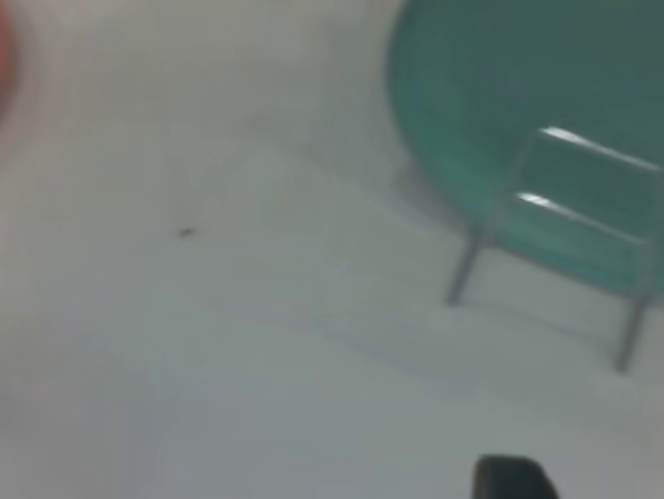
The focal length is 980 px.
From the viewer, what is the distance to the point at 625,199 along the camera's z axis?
0.467 m

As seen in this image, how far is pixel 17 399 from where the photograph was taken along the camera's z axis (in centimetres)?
46.9

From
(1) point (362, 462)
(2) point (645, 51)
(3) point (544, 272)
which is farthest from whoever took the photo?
(3) point (544, 272)

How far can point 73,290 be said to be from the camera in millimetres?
500

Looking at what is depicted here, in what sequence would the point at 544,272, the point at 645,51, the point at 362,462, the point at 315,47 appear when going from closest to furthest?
the point at 645,51 → the point at 362,462 → the point at 544,272 → the point at 315,47

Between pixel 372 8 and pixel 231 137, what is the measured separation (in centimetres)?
12.3

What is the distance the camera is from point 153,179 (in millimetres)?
535

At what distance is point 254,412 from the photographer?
46.4 cm

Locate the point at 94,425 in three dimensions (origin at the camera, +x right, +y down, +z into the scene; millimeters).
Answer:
(-112, 83, 461)

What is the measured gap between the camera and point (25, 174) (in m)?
0.538

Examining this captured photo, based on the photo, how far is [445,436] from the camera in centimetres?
45.6

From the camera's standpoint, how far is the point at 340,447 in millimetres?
454

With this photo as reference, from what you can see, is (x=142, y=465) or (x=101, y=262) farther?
(x=101, y=262)

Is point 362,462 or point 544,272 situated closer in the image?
point 362,462

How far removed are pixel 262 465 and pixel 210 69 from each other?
0.796 ft

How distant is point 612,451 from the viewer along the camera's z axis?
0.451 m

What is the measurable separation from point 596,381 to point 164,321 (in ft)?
0.688

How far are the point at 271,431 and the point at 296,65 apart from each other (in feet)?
0.736

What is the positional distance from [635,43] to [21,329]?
31.2cm

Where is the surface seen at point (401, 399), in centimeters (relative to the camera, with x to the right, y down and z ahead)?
(3.3, 7.1, 46.6)

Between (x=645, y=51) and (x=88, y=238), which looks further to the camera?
(x=88, y=238)

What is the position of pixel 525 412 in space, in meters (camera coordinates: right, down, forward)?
(0.089, 0.075, 0.462)

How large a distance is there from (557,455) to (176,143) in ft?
0.855
